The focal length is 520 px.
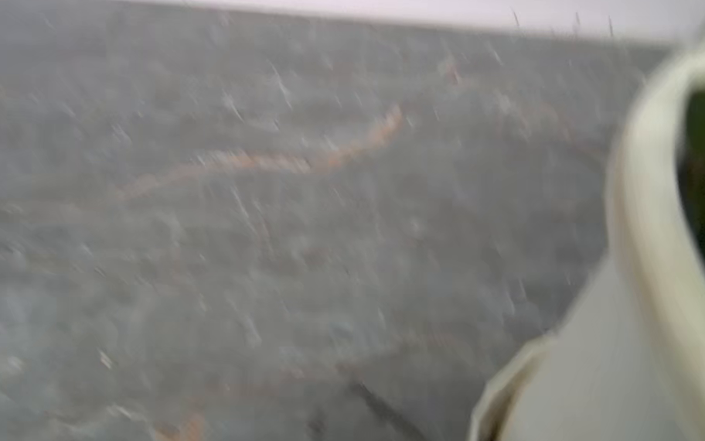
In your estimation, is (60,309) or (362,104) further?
(362,104)

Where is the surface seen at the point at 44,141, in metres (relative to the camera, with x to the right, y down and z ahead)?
(-0.178, -0.042, 0.289)

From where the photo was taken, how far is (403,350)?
9.11 inches

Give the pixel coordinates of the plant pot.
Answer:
[606,365]

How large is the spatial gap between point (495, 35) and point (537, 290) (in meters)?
0.21

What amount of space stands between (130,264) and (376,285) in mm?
119

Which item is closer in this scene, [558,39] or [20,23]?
[20,23]

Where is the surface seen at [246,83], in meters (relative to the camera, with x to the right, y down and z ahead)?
(-0.071, -0.083, 0.339)

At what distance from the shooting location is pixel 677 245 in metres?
0.09

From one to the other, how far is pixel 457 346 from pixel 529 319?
0.04m

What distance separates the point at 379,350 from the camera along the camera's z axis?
22.9cm

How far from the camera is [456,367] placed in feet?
0.75

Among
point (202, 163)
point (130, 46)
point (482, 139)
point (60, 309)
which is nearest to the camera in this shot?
point (60, 309)

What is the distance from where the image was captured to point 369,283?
25.2 centimetres

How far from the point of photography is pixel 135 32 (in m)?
0.37

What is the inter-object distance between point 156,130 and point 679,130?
0.27 m

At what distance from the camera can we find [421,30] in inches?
15.64

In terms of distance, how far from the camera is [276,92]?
0.34 m
